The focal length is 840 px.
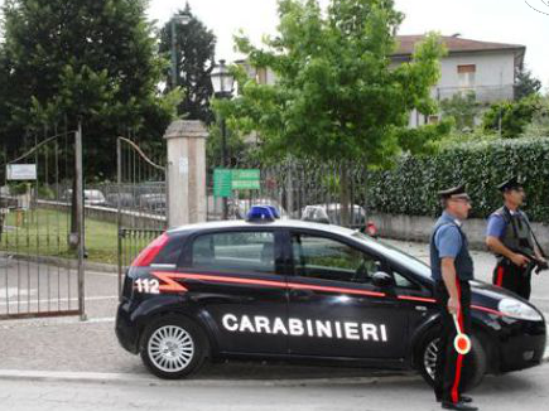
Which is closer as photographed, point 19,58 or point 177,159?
point 177,159

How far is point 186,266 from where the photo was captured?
7817mm

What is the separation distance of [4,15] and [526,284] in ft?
51.6

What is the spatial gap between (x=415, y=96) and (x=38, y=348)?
8.31 meters

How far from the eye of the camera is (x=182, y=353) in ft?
25.4

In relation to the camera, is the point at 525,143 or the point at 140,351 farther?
the point at 525,143

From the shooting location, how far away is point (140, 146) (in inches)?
817

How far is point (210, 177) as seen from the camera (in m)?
16.7

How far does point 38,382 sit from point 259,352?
2.13 metres

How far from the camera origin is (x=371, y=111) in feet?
46.2

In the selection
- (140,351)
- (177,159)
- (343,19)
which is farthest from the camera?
(343,19)

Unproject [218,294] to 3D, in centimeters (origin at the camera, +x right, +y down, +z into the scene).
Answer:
(-51, 81, 765)

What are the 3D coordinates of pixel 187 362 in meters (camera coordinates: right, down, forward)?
(-0.80, 1.45, 7.72)

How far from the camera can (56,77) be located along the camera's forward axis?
19.8 meters

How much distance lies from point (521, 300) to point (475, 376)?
911mm

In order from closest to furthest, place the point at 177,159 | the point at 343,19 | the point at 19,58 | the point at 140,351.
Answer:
the point at 140,351 → the point at 177,159 → the point at 343,19 → the point at 19,58

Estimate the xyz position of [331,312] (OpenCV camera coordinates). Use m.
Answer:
(0.50, 0.95, 7.49)

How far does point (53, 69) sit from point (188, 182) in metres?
9.24

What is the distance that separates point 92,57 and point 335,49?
7943 mm

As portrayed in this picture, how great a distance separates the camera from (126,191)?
14.2m

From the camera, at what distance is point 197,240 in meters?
7.94

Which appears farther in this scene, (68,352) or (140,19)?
(140,19)

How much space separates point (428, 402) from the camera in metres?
7.05
